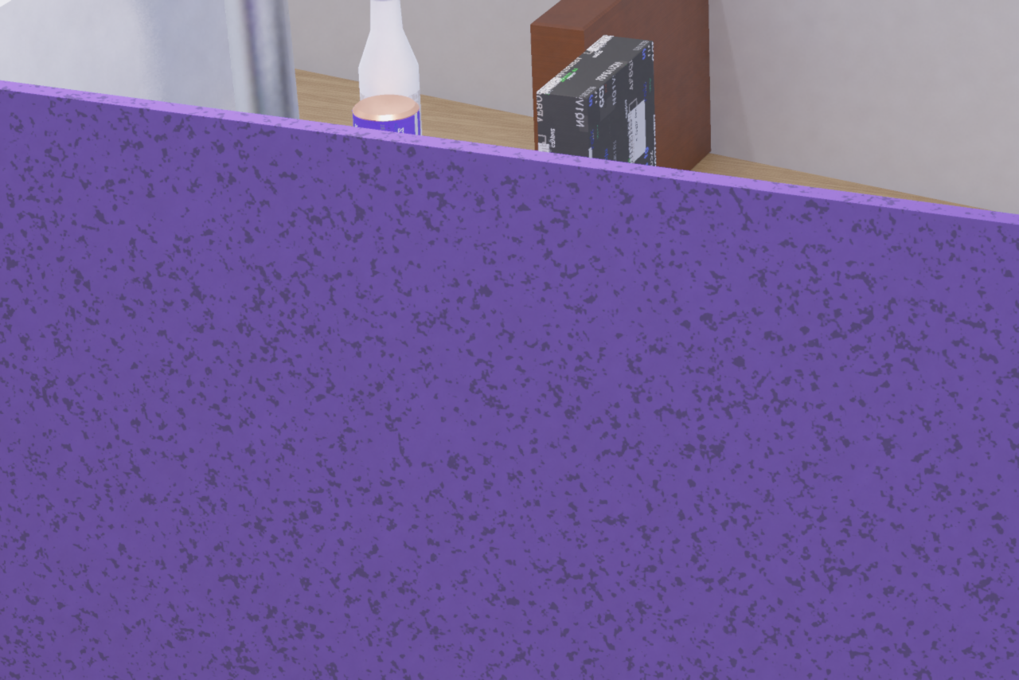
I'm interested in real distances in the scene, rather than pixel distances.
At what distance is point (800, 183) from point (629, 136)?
2.374 meters

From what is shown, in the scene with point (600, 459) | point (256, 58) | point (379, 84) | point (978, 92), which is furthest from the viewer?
point (978, 92)

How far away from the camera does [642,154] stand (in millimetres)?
4252

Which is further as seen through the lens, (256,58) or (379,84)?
(256,58)

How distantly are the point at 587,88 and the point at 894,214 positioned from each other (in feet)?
3.449

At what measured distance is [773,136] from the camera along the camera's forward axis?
260.26 inches

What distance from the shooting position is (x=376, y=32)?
3.884m

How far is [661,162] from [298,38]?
0.933 meters

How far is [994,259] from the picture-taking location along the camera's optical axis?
3073mm

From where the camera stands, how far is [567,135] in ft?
13.489

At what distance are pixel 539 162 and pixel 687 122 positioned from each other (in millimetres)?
3378

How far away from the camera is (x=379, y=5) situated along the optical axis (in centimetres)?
387.2

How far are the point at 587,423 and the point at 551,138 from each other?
875mm

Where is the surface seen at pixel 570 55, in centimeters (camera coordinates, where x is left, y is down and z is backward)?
(-9.5, -44.5, -613.5)

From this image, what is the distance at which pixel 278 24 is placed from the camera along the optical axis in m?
4.170

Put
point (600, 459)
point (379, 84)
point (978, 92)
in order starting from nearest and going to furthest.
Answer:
point (600, 459), point (379, 84), point (978, 92)

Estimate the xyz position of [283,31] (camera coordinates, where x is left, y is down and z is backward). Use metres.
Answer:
(0.241, -0.328, -4.178)

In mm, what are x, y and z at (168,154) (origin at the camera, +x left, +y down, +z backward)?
(292, -159, -3365)

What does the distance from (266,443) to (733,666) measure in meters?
0.459

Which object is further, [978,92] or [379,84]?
[978,92]

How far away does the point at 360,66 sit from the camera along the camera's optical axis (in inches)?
153.80

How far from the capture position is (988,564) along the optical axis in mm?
3183

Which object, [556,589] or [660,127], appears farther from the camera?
[660,127]
